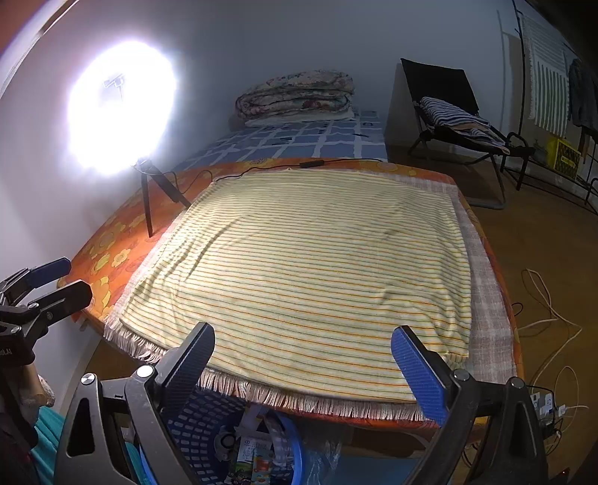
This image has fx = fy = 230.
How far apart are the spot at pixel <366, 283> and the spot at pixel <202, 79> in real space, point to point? Approximately 1547 mm.
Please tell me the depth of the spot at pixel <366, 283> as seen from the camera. Approximately 302 mm.
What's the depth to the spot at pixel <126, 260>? Approximately 433 mm.
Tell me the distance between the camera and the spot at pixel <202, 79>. Approximately 1015 mm.
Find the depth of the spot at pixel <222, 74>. Approximately 1175 mm.
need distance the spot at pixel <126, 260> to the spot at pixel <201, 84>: Approximately 1258 mm.
